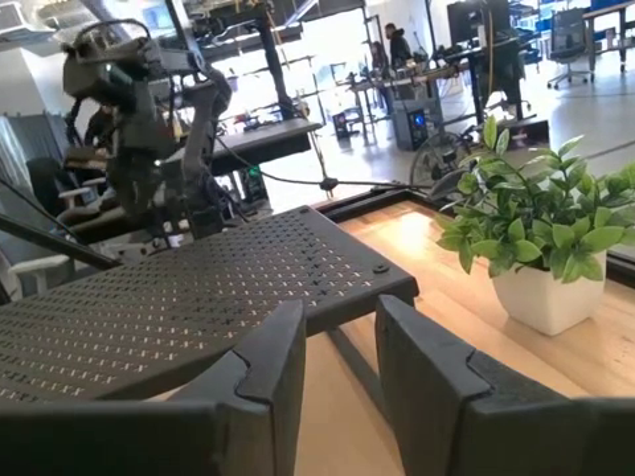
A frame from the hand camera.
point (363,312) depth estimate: 23 centimeters
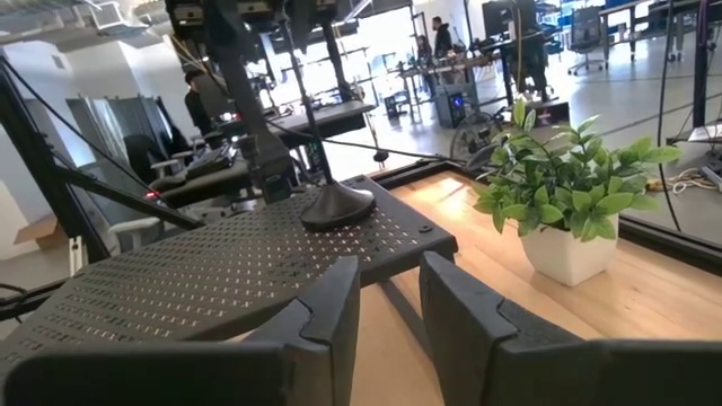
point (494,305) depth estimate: 7 centimeters
